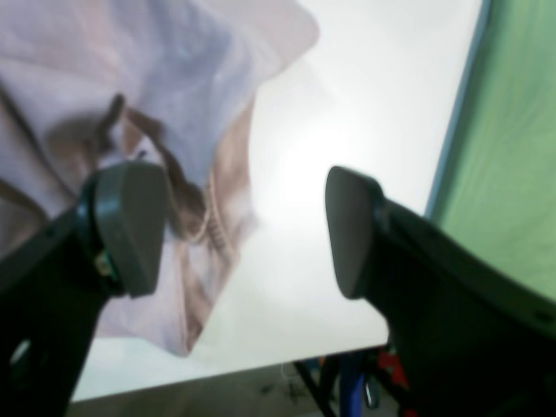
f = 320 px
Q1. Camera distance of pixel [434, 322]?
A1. 6.8cm, roughly.

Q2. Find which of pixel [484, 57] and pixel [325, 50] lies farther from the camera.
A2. Pixel [484, 57] is the more distant one.

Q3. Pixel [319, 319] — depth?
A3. Looks like 22.8cm.

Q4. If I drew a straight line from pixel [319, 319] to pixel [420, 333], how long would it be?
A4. approx 16.4cm

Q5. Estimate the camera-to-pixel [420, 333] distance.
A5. Pixel [420, 333] sits about 7.2cm away.

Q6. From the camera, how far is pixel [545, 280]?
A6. Roughly 33.3cm from the viewpoint.

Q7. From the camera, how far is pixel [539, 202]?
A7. It's 28.6cm away.

